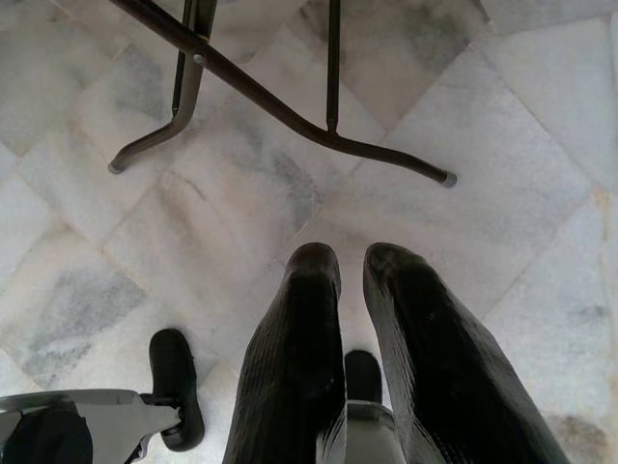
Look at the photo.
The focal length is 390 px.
(1) What's the z-distance of the tiled floor @ [542, 115] from the camera?
Solution: About 69.5 cm
(2) Work out whether point [184, 80] or point [169, 340] is the more distant one.
Solution: Point [169, 340]
(3) Estimate depth: point [610, 204].
Solution: About 65.2 cm
(4) the camera and point [603, 138] more than 46 cm apart? Yes or no?
Solution: Yes
(5) Range to point [617, 194]?
Solution: About 65.4 cm
(6) What's the range from the camera to point [404, 199]?
Solution: About 68.7 cm
(7) Would you say point [355, 119] lies more than 200 cm from where the camera is? Yes or no?
Solution: No
